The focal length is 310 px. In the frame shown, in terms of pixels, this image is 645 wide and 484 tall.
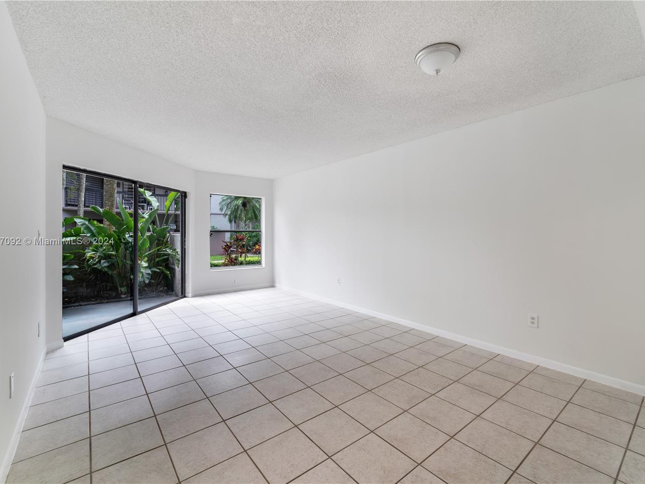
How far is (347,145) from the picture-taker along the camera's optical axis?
4396 mm

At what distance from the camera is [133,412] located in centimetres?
226

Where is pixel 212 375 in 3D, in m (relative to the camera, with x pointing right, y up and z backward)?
(-0.99, -1.21, -2.81)

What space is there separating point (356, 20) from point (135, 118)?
2.78 meters

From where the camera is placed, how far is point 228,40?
204 centimetres

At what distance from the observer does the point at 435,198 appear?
3831 millimetres

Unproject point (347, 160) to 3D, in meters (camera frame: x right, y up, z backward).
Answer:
(0.42, 1.38, -5.18)

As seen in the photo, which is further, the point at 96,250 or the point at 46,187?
the point at 96,250

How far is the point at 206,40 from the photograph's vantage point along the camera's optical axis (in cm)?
204

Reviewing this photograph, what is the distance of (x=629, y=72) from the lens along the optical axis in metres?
2.33

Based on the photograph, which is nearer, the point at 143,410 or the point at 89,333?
the point at 143,410

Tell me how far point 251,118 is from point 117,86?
1.20m

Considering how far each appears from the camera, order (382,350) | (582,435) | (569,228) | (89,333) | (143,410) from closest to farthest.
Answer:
(582,435)
(143,410)
(569,228)
(382,350)
(89,333)

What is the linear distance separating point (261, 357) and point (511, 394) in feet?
7.51

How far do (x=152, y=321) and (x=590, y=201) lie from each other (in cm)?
540

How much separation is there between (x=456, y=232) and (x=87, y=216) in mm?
4841

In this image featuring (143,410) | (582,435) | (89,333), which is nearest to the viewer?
(582,435)

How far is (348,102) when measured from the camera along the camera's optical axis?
2988 millimetres

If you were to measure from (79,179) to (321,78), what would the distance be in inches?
135

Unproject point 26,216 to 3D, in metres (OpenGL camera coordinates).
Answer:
(-2.24, 0.19, -2.40)

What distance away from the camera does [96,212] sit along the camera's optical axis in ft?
14.3

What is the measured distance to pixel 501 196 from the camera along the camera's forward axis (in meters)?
3.21

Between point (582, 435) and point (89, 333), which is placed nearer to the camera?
point (582, 435)
